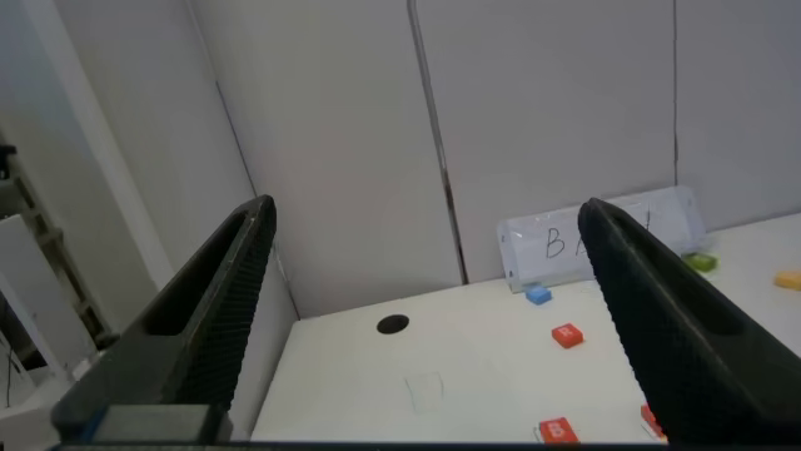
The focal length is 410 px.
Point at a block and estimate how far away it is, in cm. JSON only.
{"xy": [548, 431], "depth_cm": 43.5}
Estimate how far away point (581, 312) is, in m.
0.631
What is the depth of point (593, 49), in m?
0.654
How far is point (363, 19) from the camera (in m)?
0.636
